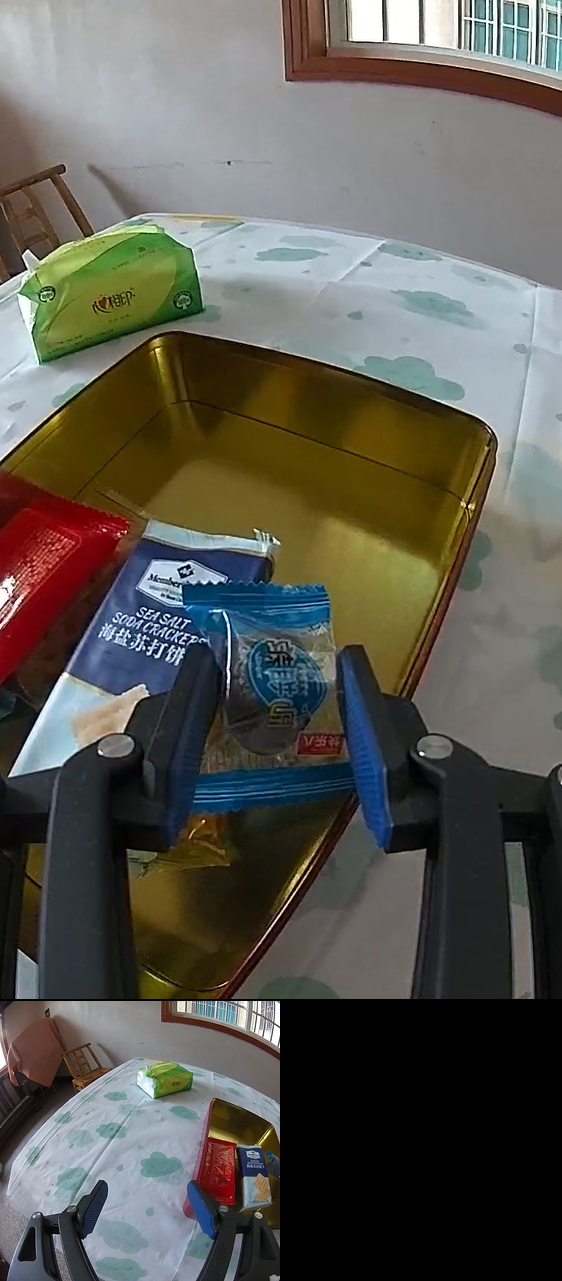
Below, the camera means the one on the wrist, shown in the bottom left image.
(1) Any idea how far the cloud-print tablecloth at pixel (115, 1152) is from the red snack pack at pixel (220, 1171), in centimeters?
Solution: 17.0 cm
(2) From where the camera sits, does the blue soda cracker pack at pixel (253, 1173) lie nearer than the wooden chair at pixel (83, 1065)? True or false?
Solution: True
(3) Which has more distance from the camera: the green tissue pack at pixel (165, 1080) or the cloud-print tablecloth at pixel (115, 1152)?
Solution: The green tissue pack
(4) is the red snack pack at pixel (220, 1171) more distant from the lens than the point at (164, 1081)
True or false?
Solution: False
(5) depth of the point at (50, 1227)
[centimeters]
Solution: 5.6 cm
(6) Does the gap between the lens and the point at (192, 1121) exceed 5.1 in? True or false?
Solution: True
